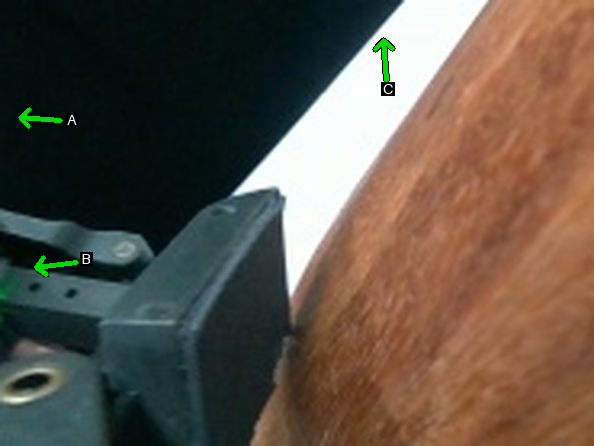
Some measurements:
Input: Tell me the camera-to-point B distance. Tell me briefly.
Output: Around 20.0 centimeters.
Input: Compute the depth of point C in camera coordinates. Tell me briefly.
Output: Maybe 50.1 centimeters.
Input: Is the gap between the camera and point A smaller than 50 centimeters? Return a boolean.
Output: false
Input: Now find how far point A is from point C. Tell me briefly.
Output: They're about 80.5 centimeters apart.
